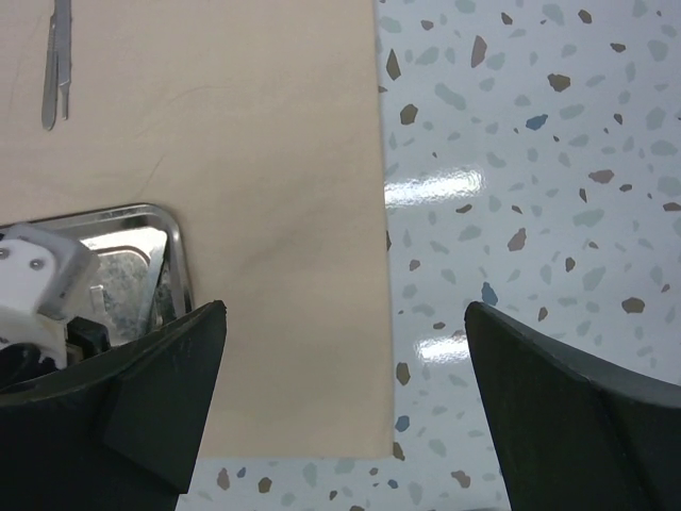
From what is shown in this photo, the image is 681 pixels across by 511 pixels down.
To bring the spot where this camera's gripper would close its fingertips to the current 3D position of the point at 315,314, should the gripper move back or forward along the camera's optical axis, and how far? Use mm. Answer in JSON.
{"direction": "forward", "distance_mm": 226}

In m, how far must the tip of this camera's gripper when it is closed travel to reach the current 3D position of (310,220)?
0.23

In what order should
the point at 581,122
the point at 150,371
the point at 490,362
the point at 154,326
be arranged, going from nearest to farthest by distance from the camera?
the point at 150,371, the point at 490,362, the point at 581,122, the point at 154,326

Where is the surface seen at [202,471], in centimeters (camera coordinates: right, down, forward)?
(-13.7, 19.6, 38.9)

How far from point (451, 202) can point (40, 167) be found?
0.38m

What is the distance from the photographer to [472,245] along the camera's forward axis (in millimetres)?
367

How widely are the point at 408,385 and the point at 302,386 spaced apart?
0.10 meters

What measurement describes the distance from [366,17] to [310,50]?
0.06m

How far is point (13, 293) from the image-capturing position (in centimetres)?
20.4

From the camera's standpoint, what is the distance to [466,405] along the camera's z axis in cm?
37.3

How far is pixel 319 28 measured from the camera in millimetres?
366

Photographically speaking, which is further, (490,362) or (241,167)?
(241,167)

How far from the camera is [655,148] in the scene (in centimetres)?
35.3

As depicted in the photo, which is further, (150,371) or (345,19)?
(345,19)

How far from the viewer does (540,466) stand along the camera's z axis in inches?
3.64

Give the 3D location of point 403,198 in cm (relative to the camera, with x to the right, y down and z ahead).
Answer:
(4.8, -5.6, 36.9)

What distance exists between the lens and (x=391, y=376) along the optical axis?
14.74 inches

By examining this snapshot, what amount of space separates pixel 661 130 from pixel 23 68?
0.57 m

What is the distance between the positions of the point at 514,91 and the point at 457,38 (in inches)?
2.66

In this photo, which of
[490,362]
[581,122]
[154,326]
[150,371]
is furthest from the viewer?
[154,326]

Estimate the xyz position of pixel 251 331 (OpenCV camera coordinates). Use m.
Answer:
(-0.088, 0.063, 0.379)

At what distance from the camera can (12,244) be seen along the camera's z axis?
21.3cm

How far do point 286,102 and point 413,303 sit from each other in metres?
0.21

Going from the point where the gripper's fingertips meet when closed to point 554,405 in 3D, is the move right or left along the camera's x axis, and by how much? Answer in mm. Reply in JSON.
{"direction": "right", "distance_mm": 44}

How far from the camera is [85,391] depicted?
0.07m

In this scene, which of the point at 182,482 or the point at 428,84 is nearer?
the point at 182,482

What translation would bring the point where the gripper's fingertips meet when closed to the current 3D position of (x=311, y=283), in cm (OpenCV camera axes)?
(-3.2, 0.1, 22.6)
